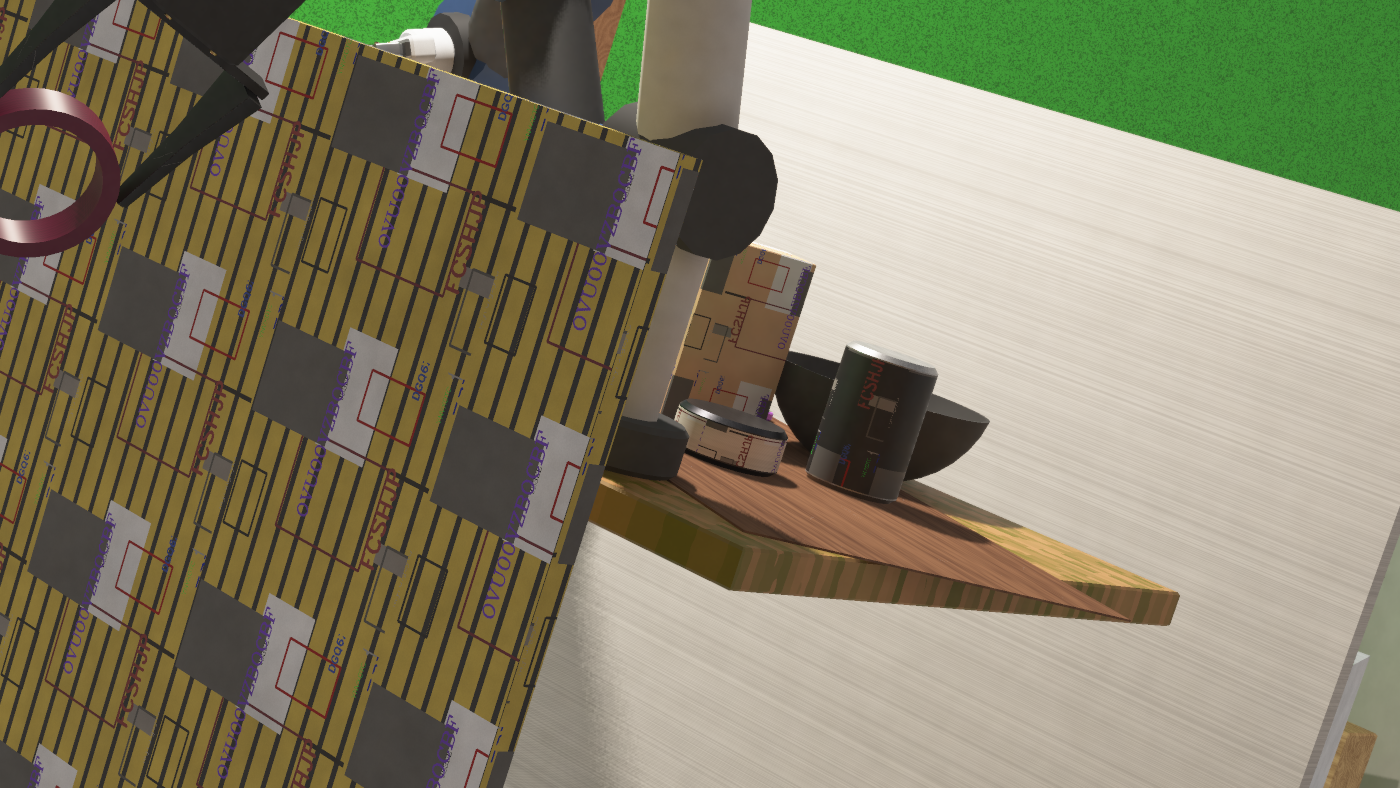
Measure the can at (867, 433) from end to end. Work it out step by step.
True span ≈ 11.4 cm
Edge pixels: (847, 494), (895, 351)
Span in pixels = sqrt((895 - 847)^2 + (494 - 351)^2) = 151 px
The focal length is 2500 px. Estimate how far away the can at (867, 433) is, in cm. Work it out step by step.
Distance = focal length * true span / span in pixels = 2500 * 11.4 / 151 = 188.7 cm
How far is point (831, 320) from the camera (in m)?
2.591
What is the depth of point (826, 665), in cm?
254.6
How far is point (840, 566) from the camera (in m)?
1.614
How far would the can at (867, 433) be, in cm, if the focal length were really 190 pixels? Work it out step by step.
Distance = focal length * true span / span in pixels = 190 * 11.4 / 151 = 14.3 cm
